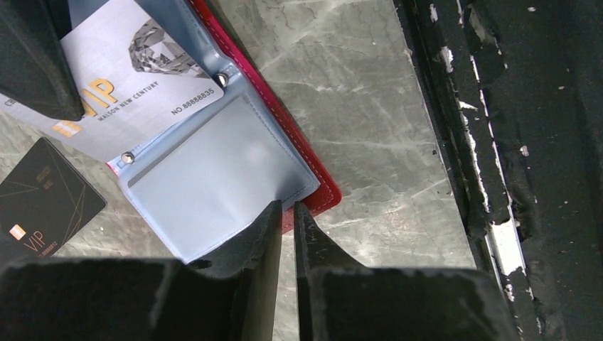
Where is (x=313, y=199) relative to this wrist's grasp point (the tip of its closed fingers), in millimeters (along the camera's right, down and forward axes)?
(12, -4, 6)

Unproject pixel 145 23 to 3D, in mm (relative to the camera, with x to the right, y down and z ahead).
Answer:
(-57, -54, 111)

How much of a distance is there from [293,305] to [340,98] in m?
0.127

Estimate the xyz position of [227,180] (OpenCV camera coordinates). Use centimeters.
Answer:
(-3.7, 0.4, 15.3)

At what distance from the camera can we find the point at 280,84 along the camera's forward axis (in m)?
0.140

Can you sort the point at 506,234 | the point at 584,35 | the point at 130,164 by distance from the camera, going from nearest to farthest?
the point at 584,35
the point at 506,234
the point at 130,164

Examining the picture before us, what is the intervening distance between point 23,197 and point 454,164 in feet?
0.843

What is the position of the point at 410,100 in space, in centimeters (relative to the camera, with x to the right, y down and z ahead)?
(4.7, -3.1, 13.0)

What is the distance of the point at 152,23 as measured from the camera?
11.2 cm

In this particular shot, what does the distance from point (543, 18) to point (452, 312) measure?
12.8cm

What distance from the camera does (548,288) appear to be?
147 millimetres

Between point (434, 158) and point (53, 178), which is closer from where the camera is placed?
point (434, 158)

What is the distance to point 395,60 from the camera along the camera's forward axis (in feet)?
0.414

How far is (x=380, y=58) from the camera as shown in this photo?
0.127 m

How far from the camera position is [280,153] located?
14.6 cm

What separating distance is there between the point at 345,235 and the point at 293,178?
4.2 centimetres

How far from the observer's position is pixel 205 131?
14.8 cm

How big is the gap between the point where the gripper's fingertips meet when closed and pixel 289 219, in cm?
1.1

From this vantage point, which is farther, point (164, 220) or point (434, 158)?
point (164, 220)

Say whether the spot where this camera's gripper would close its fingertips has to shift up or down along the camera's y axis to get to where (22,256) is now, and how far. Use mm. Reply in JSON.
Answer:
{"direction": "down", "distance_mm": 43}

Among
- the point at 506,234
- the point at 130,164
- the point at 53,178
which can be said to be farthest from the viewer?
the point at 53,178

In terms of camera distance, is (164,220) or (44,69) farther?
(164,220)

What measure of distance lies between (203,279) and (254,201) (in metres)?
0.114

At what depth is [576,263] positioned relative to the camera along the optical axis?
14.0 centimetres

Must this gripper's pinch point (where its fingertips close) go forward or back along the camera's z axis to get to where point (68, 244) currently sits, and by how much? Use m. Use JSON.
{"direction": "forward", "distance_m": 0.060}

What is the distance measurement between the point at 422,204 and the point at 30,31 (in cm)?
16.4

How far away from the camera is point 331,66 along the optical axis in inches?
5.20
